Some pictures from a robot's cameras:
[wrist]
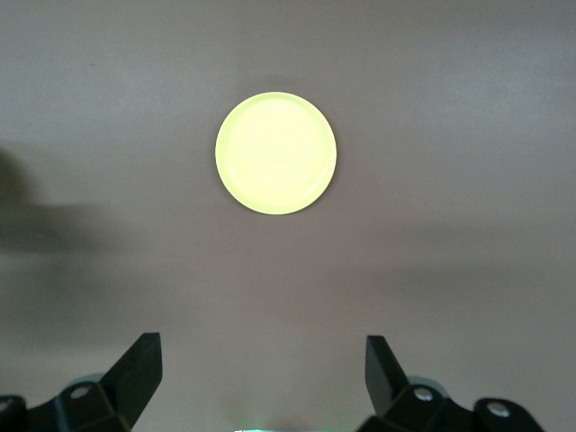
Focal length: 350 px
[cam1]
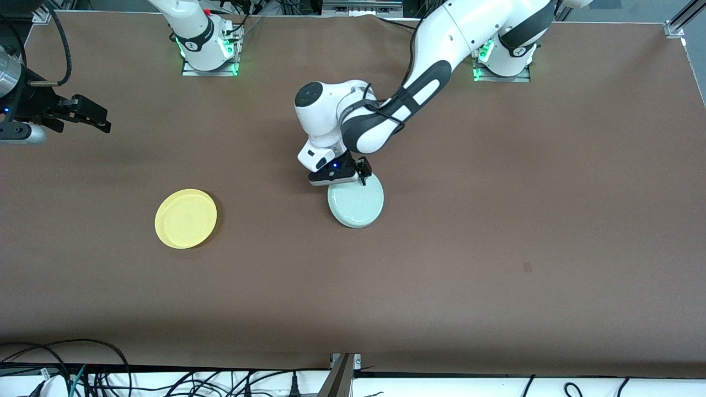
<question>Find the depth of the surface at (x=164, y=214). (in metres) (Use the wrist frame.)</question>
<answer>Looking through the camera, the surface at (x=164, y=214) is about 0.567 metres away.</answer>
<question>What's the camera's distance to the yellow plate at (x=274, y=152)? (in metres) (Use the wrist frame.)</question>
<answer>The yellow plate at (x=274, y=152) has a depth from the camera of 0.541 metres.</answer>
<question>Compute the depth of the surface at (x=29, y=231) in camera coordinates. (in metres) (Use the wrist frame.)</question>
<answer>The range from the camera to the surface at (x=29, y=231) is 0.577 metres.</answer>
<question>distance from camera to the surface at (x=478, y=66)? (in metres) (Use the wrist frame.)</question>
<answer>By my estimate, the surface at (x=478, y=66) is 0.514 metres from the camera.</answer>
